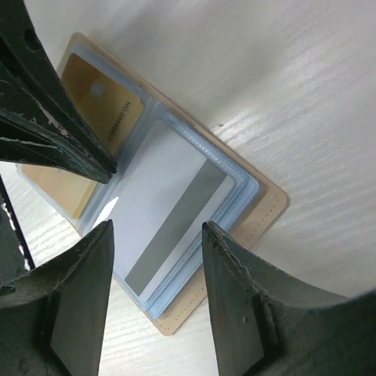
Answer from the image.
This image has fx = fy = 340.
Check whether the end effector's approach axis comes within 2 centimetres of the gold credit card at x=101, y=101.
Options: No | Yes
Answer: No
